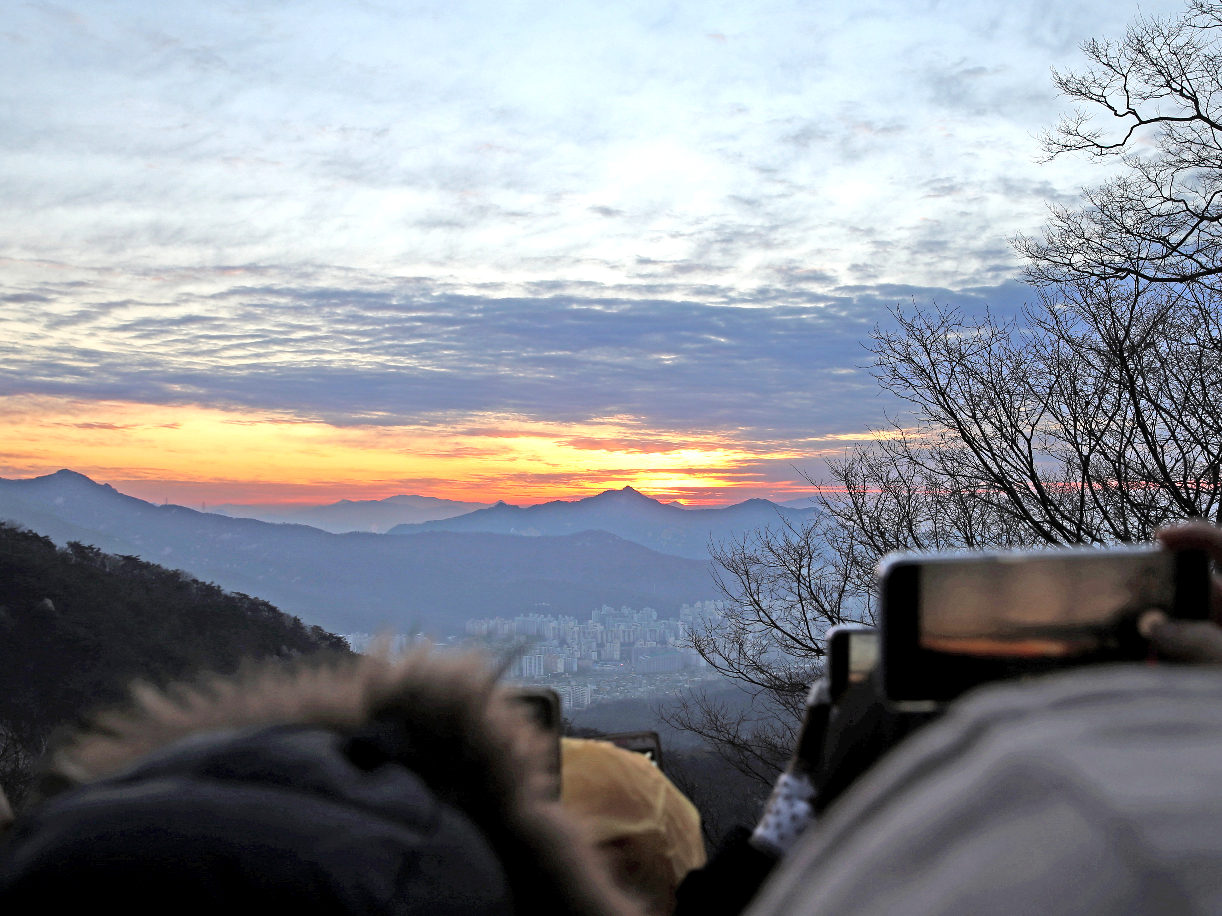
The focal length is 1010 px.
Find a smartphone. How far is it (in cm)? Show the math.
Location: (1025, 613)
Endpoints: (881, 638), (1209, 581)
Span in the image = √((1209 - 881)² + (638 - 581)²) = 333 px
Real span ≈ 14.3 cm
Depth = focal length · real span / span in the image = 1010 · 14.3 / 333 = 43.4 cm
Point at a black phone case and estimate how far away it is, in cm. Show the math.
Location: (973, 672)
Endpoints: (883, 659), (1211, 597)
Span in the image = √((1211 - 883)² + (659 - 597)²) = 334 px
Real span ≈ 14.4 cm
Depth = focal length · real span / span in the image = 1010 · 14.4 / 334 = 43.5 cm
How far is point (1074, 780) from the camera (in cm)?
24.4
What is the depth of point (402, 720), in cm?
46.4
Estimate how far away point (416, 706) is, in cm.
46.7
